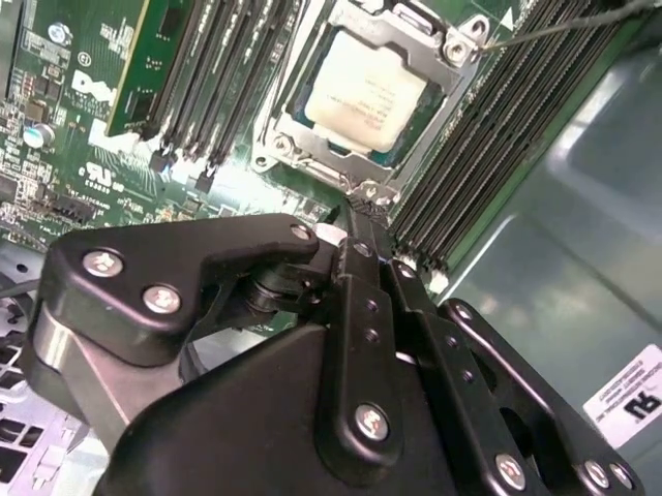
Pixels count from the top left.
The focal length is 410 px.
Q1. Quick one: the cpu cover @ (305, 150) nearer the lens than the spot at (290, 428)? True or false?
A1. False

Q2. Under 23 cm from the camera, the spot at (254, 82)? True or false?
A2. True

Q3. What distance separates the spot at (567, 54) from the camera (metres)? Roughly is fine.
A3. Approx. 0.18 m

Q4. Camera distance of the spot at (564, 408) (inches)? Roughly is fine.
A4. Approx. 4 in

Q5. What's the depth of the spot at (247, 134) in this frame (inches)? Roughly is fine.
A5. Approx. 7 in

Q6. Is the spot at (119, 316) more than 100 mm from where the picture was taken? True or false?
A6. False

